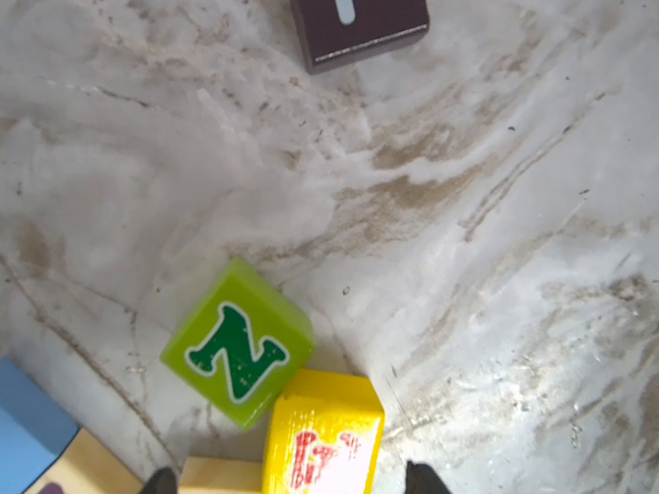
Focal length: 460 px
the block near [239, 346] vertical offset from gripper line, gripper frame (centimetres; use signs: + is up) = 1.3
the block near [239, 346] ahead of fingertips along the tool axis (centimetres) = 2.7
the block near [239, 346] horizontal side vs hand = left
